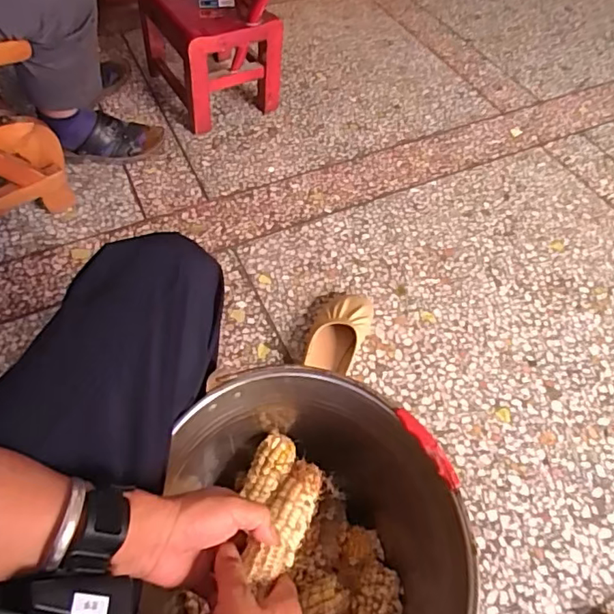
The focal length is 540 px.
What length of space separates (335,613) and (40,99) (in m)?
0.946

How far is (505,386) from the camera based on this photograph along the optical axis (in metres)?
0.999

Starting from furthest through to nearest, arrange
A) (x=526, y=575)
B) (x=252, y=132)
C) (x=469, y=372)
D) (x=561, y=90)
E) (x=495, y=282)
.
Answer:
(x=561, y=90)
(x=252, y=132)
(x=495, y=282)
(x=469, y=372)
(x=526, y=575)

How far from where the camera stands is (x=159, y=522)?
1.466 ft

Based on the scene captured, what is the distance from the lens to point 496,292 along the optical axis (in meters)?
1.103

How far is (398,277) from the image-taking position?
1109mm

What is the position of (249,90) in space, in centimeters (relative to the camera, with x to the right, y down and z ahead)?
(-15.7, -59.3, 138.4)

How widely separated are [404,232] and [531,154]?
0.451 m

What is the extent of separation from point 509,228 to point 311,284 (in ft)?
1.560

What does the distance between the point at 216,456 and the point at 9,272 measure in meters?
0.618

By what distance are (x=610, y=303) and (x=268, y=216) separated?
28.20 inches

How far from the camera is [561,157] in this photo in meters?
1.342

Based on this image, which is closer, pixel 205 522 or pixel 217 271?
pixel 205 522

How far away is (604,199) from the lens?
127.4cm

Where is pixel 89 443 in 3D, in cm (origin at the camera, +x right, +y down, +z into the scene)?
(-18.2, 10.9, 46.8)

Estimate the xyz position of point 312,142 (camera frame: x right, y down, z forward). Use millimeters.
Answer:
(12, -417, 1303)

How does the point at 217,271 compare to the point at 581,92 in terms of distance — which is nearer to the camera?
the point at 217,271

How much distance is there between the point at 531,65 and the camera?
1.546 m

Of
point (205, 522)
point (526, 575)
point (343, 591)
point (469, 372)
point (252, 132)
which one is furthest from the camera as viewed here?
point (252, 132)

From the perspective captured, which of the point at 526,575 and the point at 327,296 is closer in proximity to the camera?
the point at 526,575

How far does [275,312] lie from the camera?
1.037 metres

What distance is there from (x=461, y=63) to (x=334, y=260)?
33.73 inches

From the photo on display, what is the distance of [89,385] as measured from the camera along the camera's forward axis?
47.5cm
